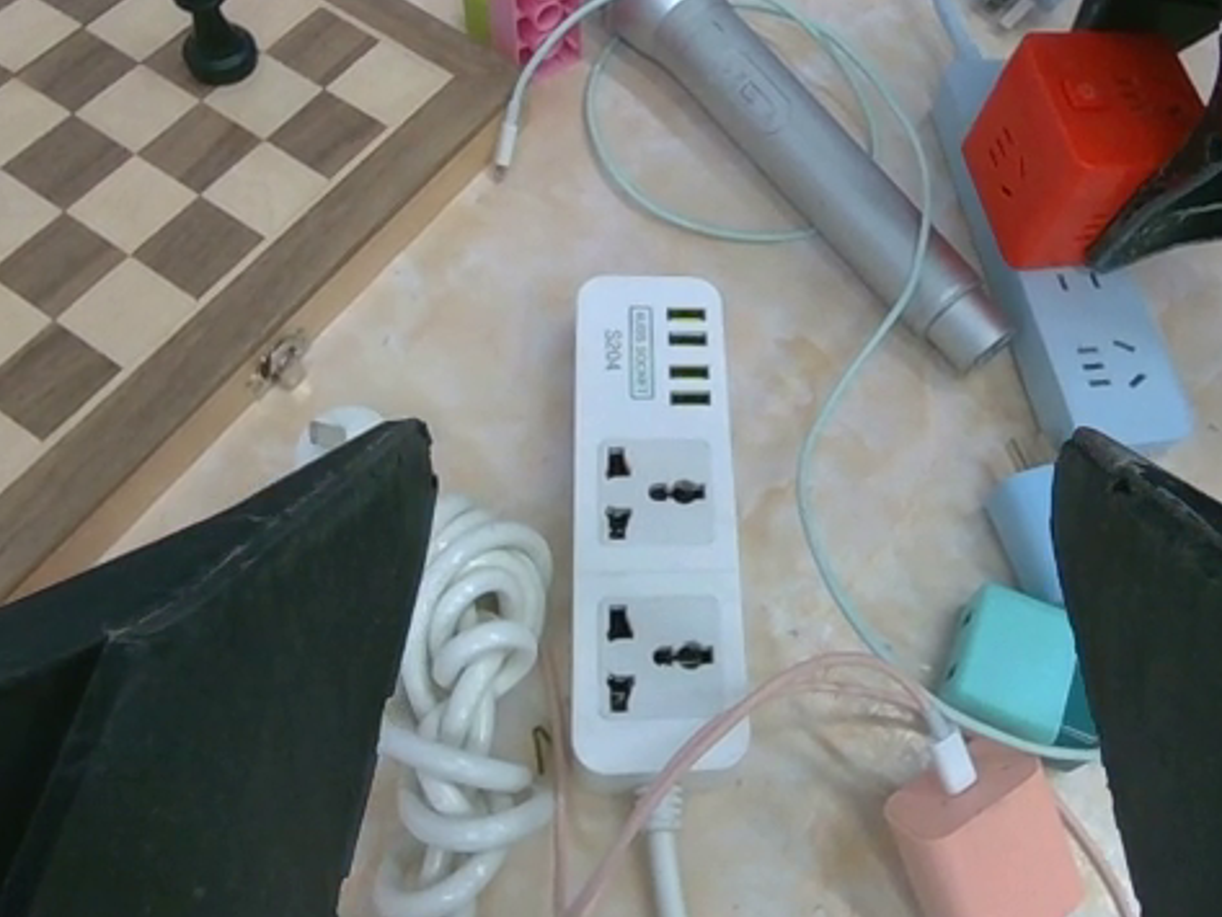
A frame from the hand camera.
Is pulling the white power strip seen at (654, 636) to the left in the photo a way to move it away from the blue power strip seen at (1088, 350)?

yes

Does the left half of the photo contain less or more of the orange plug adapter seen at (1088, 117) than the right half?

less

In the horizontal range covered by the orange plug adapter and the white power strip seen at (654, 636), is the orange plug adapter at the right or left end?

right

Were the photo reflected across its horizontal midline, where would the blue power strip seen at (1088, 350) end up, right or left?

right

